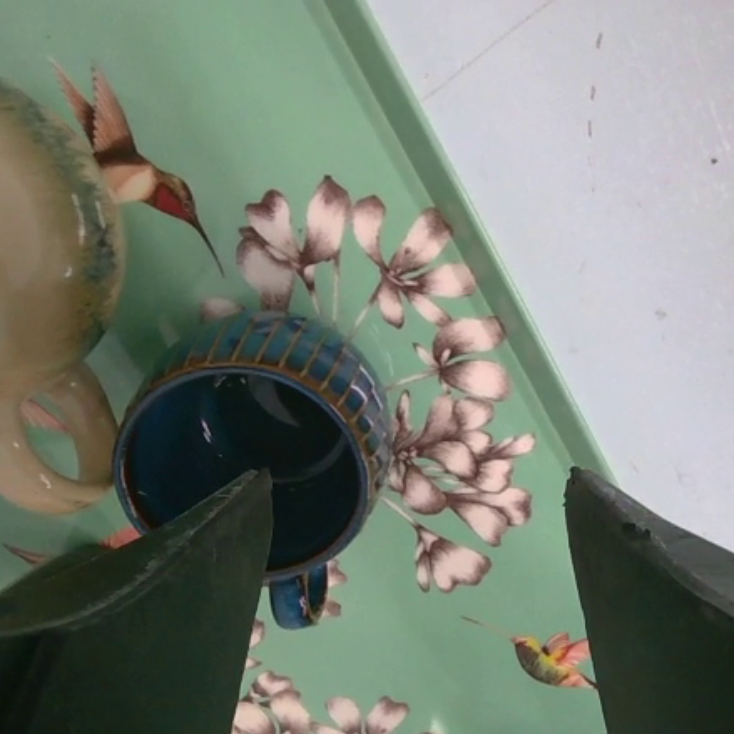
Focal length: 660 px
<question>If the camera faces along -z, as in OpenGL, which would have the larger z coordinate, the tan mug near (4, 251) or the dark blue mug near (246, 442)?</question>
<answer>the tan mug</answer>
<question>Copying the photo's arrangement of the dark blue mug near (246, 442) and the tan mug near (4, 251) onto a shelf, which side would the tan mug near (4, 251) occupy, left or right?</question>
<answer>left</answer>
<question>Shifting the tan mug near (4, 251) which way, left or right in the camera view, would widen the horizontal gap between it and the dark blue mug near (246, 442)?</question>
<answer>left</answer>
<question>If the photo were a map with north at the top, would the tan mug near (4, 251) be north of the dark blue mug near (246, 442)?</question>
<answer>yes</answer>
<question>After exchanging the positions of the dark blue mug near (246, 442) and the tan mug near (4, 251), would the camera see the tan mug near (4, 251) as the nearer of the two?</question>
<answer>no</answer>
